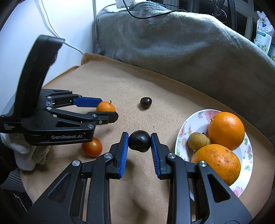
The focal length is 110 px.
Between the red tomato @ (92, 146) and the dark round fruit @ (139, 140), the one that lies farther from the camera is the red tomato.
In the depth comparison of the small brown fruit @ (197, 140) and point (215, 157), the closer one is point (215, 157).
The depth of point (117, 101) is 229 mm.
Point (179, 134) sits 143 mm from the camera.
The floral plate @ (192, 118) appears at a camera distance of 163 mm.
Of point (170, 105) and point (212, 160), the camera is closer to point (212, 160).
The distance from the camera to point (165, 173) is 65 mm.
